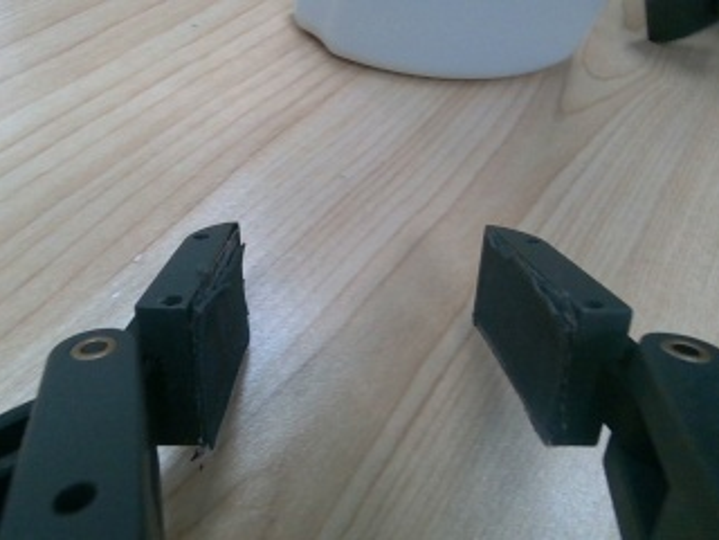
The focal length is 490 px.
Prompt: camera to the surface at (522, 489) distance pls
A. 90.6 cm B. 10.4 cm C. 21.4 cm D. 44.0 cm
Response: B

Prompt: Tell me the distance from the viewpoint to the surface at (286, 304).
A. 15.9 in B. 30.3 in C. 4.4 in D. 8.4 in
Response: C

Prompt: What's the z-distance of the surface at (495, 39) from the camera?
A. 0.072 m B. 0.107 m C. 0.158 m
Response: C

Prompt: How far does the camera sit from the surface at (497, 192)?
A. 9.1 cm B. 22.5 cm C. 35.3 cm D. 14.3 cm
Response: D

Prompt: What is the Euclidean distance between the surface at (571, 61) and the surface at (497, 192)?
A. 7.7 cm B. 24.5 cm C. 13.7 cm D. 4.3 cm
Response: A

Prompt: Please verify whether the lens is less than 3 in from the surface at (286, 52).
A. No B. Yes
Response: A

